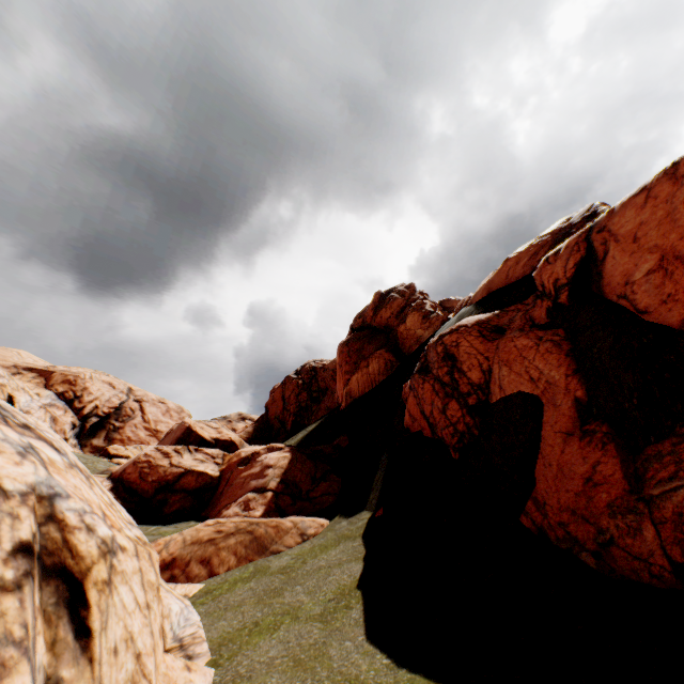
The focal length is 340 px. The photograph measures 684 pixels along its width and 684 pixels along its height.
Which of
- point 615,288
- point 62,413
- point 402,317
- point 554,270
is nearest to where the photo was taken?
point 615,288

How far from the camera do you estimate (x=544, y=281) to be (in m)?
11.2

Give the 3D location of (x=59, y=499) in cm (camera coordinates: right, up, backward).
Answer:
(-372, -207, -450)

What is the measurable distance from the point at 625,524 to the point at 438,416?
6526 mm

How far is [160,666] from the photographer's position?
5.51m

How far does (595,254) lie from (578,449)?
5647 mm

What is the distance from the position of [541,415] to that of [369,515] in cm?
759

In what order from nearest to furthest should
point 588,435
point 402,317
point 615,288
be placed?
1. point 588,435
2. point 615,288
3. point 402,317

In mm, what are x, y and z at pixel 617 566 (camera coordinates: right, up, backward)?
(5356, -4379, -6656)

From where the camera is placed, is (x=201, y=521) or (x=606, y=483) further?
(x=201, y=521)

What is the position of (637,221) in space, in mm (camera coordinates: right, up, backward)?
(7372, 2999, -8531)

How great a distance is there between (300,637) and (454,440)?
7.22 meters

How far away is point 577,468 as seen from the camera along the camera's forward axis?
7.84 meters

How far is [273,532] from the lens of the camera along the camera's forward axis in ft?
41.6

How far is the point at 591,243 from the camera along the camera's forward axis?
9.97 metres

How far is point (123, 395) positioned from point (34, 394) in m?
13.6

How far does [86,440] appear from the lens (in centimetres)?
5634

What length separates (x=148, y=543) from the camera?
662cm

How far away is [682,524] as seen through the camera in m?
6.07

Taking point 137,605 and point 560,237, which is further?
point 560,237

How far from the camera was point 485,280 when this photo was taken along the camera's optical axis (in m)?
17.8

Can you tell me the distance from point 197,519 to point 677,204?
2353cm
